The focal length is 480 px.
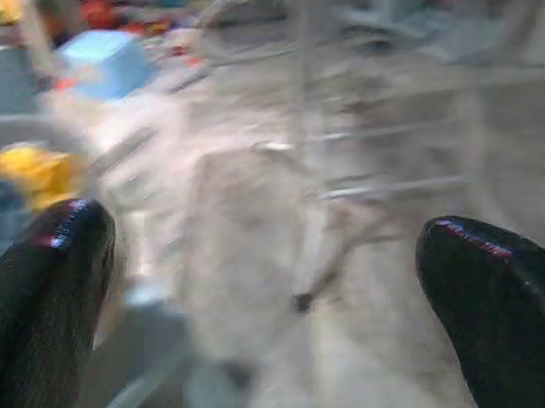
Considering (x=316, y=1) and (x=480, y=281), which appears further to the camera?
(x=316, y=1)

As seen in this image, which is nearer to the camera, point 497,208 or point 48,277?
point 48,277

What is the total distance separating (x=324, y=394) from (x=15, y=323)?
34.83 inches

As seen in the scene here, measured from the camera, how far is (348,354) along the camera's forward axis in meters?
0.918

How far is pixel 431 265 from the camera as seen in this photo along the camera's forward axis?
101 millimetres

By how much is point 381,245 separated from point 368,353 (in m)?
0.277

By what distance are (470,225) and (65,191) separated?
0.444m

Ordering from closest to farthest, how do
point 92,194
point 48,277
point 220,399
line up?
point 48,277, point 92,194, point 220,399

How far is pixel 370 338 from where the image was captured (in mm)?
937

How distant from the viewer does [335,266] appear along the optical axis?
1078 mm

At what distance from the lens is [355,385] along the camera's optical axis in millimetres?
878

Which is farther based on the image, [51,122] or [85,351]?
[51,122]

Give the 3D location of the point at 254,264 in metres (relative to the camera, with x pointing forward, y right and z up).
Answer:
(1.112, -0.042, -0.140)

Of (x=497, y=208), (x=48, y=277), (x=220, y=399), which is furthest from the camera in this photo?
(x=497, y=208)

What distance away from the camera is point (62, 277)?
7.1 cm

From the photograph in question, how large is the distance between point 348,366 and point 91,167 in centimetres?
63.4

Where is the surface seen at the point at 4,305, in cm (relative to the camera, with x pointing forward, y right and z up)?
(6.1, -3.5, -1.3)

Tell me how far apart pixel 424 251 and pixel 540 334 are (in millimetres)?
37

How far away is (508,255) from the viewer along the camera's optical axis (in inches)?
3.12

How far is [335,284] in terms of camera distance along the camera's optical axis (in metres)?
1.041

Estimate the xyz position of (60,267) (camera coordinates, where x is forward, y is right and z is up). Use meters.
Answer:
(0.071, -0.032, -0.010)

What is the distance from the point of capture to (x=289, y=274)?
42.37 inches

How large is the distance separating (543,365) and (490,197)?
1218 millimetres
